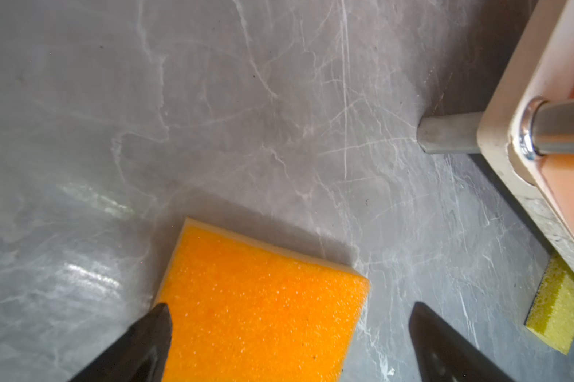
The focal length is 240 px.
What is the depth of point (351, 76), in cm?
15.7
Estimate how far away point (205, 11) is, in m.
0.121
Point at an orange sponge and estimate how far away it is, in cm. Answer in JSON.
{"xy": [257, 319], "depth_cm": 12.7}
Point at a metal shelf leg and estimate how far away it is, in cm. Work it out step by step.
Pixel: (446, 137)
Endpoints: (449, 115), (449, 153)
Span in pixels = 153 - 115 = 38 px
Physical span ~ 2.4 cm
Distance = focal length * physical span / span in pixels = 240 * 2.4 / 38 = 15.2 cm
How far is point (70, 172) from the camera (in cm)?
10.7
